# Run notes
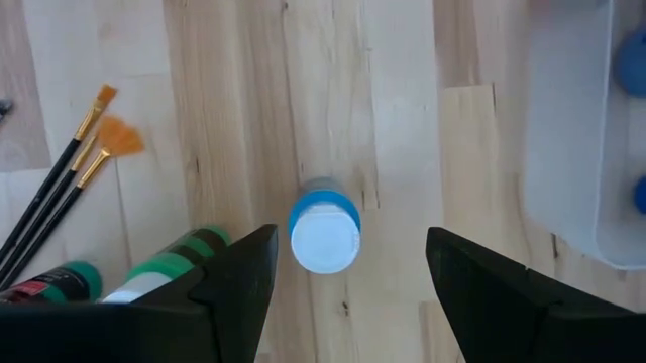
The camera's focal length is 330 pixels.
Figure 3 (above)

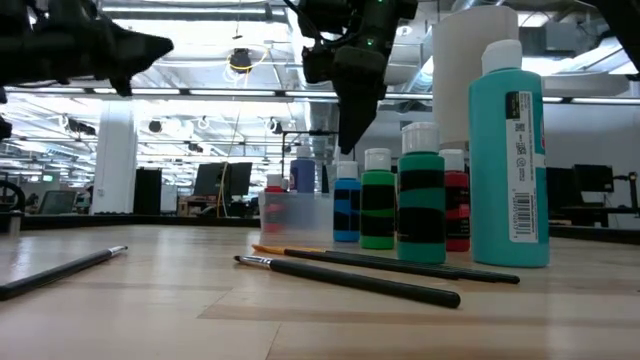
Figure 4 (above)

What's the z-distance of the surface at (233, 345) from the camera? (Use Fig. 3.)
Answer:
0.070 m
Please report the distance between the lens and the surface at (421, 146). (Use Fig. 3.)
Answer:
0.223 m
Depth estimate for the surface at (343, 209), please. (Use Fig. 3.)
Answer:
0.138 m
